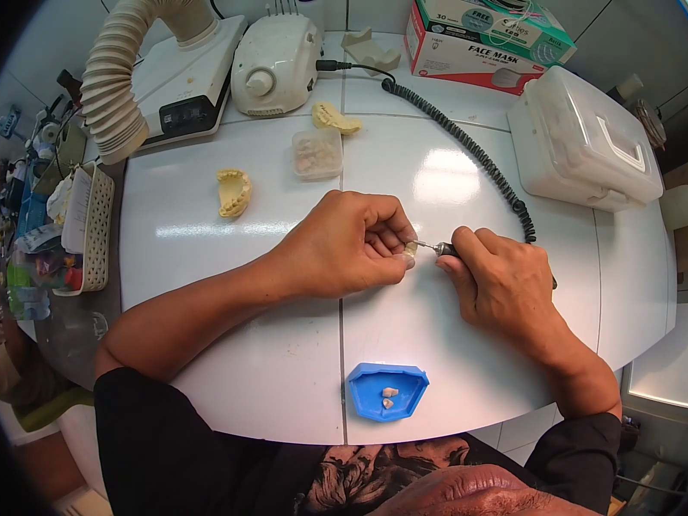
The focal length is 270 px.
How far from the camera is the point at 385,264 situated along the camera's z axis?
0.221m

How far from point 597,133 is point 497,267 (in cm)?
20.4

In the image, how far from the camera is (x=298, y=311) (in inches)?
10.59

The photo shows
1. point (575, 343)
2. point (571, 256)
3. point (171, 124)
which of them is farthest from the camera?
point (571, 256)

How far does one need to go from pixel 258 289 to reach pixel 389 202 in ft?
0.435

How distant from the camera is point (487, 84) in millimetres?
288

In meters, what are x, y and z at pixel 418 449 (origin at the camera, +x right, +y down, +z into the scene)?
(0.097, 0.273, 0.291)

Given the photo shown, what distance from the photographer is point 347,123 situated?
27.5cm

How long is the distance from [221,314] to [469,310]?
22.5 centimetres

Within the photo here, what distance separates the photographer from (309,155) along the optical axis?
279 millimetres

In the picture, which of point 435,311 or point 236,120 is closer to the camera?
point 435,311

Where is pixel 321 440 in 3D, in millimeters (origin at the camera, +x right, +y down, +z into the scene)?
(-32, 214, 256)

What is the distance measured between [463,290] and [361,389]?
5.78 inches

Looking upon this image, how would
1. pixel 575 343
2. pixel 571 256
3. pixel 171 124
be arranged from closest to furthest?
pixel 575 343 → pixel 171 124 → pixel 571 256

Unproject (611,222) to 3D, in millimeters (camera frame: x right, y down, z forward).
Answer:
(475, -60, 283)

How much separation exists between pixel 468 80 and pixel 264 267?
37.0 centimetres

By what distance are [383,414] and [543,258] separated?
23.6cm

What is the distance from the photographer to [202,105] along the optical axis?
236 millimetres

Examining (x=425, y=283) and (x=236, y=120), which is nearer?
(x=425, y=283)

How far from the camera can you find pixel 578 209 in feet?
0.937

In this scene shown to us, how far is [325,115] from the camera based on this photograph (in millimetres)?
276

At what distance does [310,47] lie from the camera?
244mm
